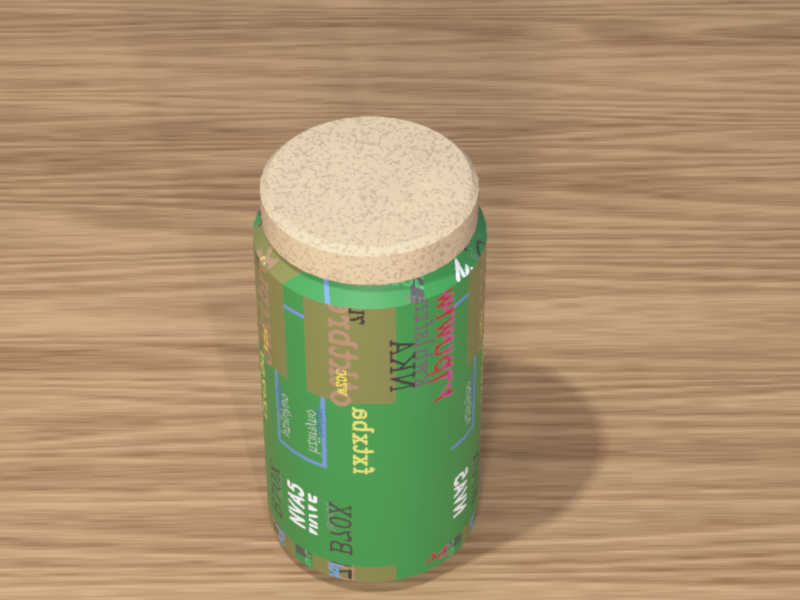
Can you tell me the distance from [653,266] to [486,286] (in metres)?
0.066

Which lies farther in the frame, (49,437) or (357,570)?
(49,437)

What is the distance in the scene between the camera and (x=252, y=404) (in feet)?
2.744

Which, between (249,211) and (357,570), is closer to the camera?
(357,570)

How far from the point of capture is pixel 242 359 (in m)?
0.854

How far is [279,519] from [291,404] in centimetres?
6.2

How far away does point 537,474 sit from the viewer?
31.92 inches

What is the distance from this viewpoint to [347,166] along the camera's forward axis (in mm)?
702

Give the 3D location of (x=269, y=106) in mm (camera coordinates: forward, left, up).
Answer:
(967, 54, 81)

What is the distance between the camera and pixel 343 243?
0.676m

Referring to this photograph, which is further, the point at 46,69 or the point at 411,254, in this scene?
the point at 46,69

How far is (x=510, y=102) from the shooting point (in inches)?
38.17

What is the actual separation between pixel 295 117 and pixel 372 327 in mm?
287

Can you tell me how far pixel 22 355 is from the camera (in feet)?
2.807

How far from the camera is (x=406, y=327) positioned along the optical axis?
0.692 meters

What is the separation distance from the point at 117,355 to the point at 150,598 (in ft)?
0.390

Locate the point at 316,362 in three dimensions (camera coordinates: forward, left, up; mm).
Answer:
(704, 25, -19)

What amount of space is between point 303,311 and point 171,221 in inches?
9.07

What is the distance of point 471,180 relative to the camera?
2.287 ft

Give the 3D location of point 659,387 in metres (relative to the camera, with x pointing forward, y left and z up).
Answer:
(0.843, -0.094, -0.032)

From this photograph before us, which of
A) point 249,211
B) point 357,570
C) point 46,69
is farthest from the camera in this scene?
point 46,69

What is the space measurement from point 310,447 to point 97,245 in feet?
0.669

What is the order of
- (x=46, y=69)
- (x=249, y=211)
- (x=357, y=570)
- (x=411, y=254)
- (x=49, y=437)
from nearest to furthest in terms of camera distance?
(x=411, y=254) → (x=357, y=570) → (x=49, y=437) → (x=249, y=211) → (x=46, y=69)
